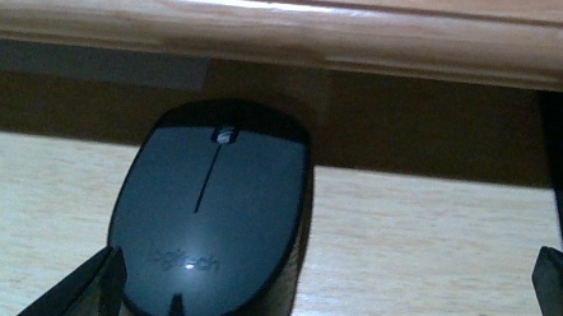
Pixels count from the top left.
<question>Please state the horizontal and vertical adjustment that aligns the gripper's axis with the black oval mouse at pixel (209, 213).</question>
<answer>left by 0.029 m; down by 0.025 m</answer>
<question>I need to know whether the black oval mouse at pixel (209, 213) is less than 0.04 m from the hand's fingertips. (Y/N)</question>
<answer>N</answer>
